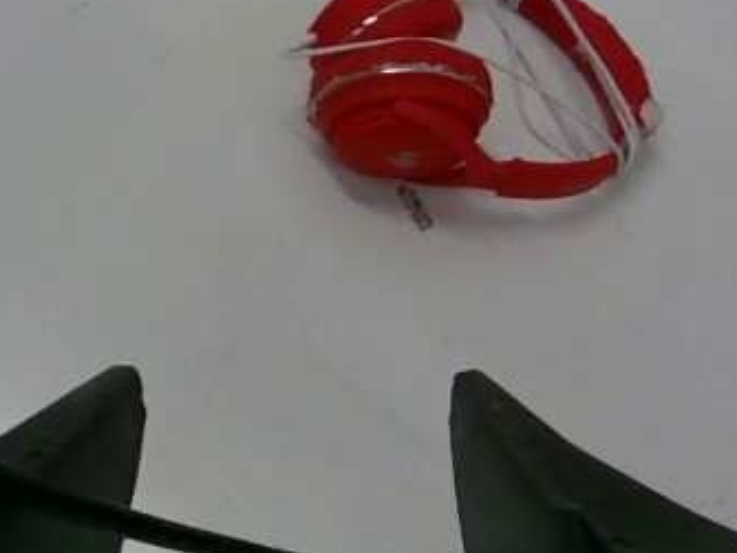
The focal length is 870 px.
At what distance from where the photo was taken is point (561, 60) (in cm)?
54.2

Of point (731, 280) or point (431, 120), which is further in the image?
point (731, 280)

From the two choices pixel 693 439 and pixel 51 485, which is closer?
pixel 51 485

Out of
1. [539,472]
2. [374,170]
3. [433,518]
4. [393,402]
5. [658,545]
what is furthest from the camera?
[374,170]

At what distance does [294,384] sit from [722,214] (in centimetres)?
26.5

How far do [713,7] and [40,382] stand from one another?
48.9cm

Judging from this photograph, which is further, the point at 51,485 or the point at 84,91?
the point at 84,91

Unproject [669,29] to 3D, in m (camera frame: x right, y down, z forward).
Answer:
(0.196, -0.161, 0.572)

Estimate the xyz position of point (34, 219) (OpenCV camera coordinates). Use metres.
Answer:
(-0.169, -0.029, 0.428)

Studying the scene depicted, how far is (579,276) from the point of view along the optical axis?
1.501 ft

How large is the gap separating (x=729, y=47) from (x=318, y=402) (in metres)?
0.372

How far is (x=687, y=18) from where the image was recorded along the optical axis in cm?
58.0

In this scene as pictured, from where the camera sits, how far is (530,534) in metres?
0.089

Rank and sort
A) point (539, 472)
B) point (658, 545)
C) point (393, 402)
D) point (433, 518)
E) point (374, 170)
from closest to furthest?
1. point (658, 545)
2. point (539, 472)
3. point (433, 518)
4. point (393, 402)
5. point (374, 170)

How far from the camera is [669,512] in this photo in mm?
88

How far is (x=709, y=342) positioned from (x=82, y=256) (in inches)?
12.52

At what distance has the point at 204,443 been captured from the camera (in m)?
0.380

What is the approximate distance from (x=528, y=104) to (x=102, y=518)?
44.2cm

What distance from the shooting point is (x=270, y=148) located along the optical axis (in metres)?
0.474

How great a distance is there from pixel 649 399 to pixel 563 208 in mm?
116

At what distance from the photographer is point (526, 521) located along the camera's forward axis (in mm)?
92

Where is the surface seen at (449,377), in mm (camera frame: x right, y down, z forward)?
(38, 48, 414)

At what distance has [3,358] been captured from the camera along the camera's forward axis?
0.387 metres
